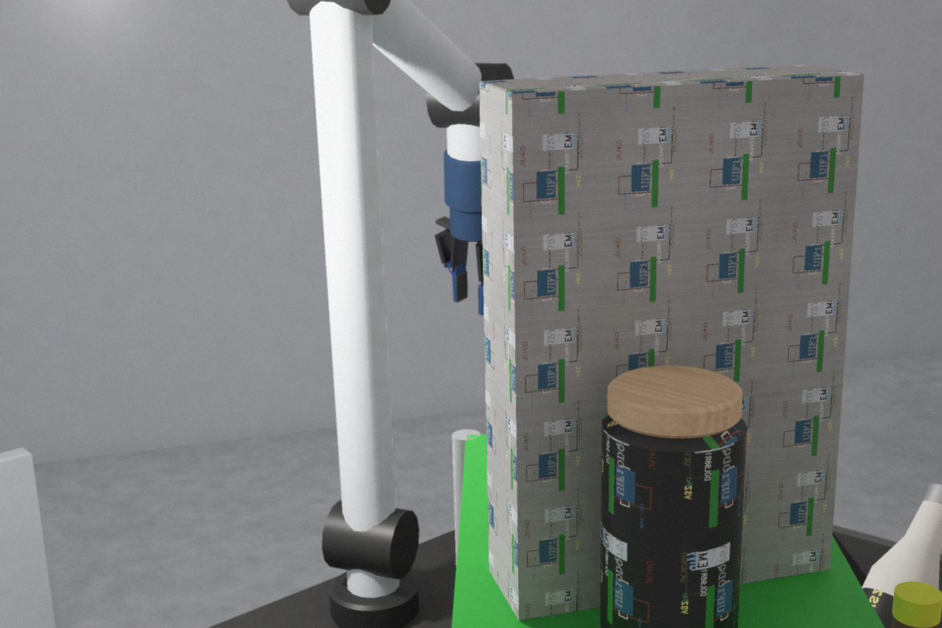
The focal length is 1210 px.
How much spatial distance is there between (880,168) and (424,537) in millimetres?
2039

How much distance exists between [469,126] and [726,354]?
0.803 m

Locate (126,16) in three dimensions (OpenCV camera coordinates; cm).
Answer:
(-91.4, -79.0, 321.6)

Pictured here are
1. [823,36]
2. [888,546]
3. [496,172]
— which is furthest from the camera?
[823,36]

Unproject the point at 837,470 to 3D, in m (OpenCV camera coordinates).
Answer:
(1.001, 0.427, 3.305)

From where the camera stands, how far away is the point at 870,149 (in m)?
3.938

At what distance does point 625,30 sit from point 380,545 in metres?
2.612

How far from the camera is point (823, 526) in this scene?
0.700 m

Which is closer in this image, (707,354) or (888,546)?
(707,354)

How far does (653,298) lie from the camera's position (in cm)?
63.1

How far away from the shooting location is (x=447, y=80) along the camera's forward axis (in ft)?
4.344

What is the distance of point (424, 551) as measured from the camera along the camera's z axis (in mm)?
1501

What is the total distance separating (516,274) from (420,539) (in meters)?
2.436

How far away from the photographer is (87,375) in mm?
3445

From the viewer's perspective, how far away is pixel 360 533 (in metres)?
1.306

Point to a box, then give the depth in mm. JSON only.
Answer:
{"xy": [662, 276], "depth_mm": 629}

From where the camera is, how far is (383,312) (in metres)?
1.252

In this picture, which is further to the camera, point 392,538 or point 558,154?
point 392,538
